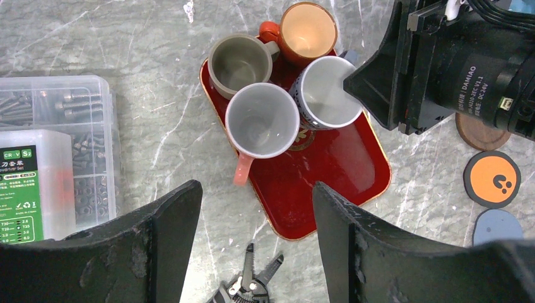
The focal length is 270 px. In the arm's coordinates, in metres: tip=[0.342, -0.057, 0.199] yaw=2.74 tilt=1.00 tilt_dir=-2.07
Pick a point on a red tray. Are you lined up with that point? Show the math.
Red tray: pixel (337, 157)
Spot straight below the gripper: (240, 183)
Gap right in the image ≈ 0.127 m
Gap up in the image ≈ 0.036 m
Image right, in the arm's axes = (cos(yaw), sin(yaw)) = (cos(2.74), sin(2.74)) = (-0.920, 0.391)
Image up, in the arm's axes = (-sin(yaw), cos(yaw)) = (-0.391, -0.920)
Move = gap right · image right + gap up · image up = 0.127 · (-0.920, 0.391) + 0.036 · (-0.391, -0.920) = (-0.131, 0.017) m
Goal = tip + move = (0.342, -0.057) + (-0.131, 0.017) = (0.211, -0.040) m
Distance to move = √((-0.131)² + 0.017²) = 0.132 m
Lined up (within 0.02 m)? 0.132 ≥ 0.02, so no
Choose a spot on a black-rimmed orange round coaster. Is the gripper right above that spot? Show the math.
Black-rimmed orange round coaster: pixel (491, 176)
Spot straight below the gripper: (240, 183)
Gap right in the image ≈ 0.359 m
Gap up in the image ≈ 0.016 m
Image right, in the arm's axes = (cos(yaw), sin(yaw)) = (cos(2.74), sin(2.74)) = (-0.920, 0.391)
Image up, in the arm's axes = (-sin(yaw), cos(yaw)) = (-0.391, -0.920)
Move = gap right · image right + gap up · image up = 0.359 · (-0.920, 0.391) + 0.016 · (-0.391, -0.920) = (-0.337, 0.126) m
Goal = tip + move = (0.342, -0.057) + (-0.337, 0.126) = (0.005, 0.069) m
Distance to move = √((-0.337)² + 0.126²) = 0.360 m
Lined up (within 0.02 m)? 0.360 ≥ 0.02, so no
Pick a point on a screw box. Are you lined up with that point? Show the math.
Screw box: pixel (64, 104)
Spot straight below the gripper: (240, 183)
Gap right in the image ≈ -0.176 m
Gap up in the image ≈ 0.076 m
Image right, in the arm's axes = (cos(yaw), sin(yaw)) = (cos(2.74), sin(2.74)) = (-0.920, 0.391)
Image up, in the arm's axes = (-sin(yaw), cos(yaw)) = (-0.391, -0.920)
Move = gap right · image right + gap up · image up = -0.176 · (-0.920, 0.391) + 0.076 · (-0.391, -0.920) = (0.132, -0.139) m
Goal = tip + move = (0.342, -0.057) + (0.132, -0.139) = (0.474, -0.196) m
Distance to move = √(0.132² + (-0.139)²) = 0.192 m
Lined up (within 0.02 m)? 0.192 ≥ 0.02, so no
